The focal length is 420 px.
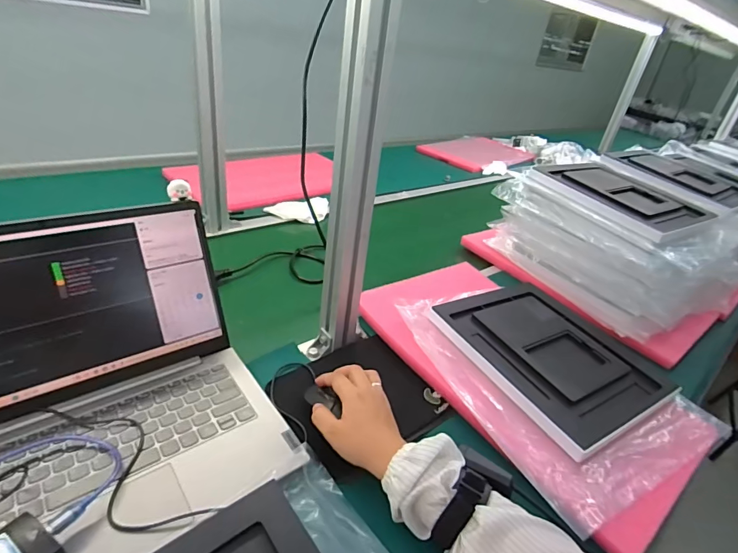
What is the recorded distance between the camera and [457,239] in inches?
40.08

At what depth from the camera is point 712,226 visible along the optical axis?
0.78 metres

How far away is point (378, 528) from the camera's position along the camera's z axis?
43.2cm

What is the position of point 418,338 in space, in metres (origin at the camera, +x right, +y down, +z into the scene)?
(0.077, 0.095, 0.644)

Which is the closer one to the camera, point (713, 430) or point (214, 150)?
point (713, 430)

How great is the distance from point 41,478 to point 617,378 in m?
0.70

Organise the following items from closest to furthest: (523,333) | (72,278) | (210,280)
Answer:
1. (72,278)
2. (210,280)
3. (523,333)

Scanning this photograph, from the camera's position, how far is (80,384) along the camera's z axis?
505 millimetres

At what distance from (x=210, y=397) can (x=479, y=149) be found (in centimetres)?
159.1

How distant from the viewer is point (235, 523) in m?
0.39

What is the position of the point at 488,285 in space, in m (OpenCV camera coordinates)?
(0.230, 0.017, 0.793)

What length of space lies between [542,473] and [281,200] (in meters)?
0.88

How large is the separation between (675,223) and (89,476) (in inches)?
37.85

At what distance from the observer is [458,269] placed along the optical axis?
854mm

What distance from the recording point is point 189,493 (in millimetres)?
425

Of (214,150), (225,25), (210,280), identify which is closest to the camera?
(210,280)

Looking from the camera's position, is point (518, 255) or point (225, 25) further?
point (225, 25)

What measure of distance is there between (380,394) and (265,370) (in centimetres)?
16.7

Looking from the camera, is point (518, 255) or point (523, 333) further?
point (518, 255)

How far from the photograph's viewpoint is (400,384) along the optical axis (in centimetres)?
60.4

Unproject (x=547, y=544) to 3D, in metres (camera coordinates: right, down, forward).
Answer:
(0.156, 0.233, 0.362)

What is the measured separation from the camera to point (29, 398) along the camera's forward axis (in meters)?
0.48

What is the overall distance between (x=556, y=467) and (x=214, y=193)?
777 millimetres
